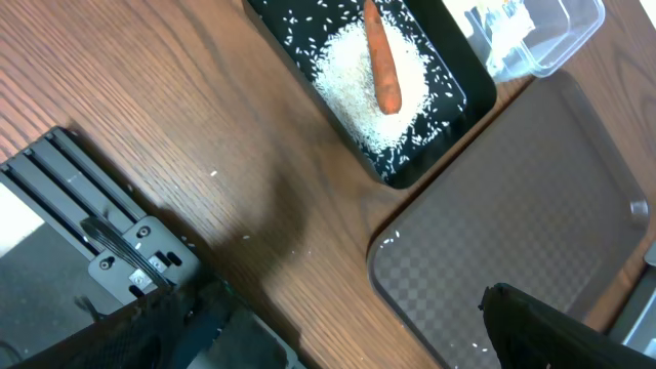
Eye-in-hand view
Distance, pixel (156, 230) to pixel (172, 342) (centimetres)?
22.0
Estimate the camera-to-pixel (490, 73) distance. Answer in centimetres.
40.1
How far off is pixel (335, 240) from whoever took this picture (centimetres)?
36.7
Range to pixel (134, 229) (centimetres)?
28.2
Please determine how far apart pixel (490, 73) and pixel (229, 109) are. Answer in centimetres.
30.9
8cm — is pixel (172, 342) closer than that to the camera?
no
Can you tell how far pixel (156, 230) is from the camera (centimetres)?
28.9
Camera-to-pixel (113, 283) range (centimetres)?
27.2
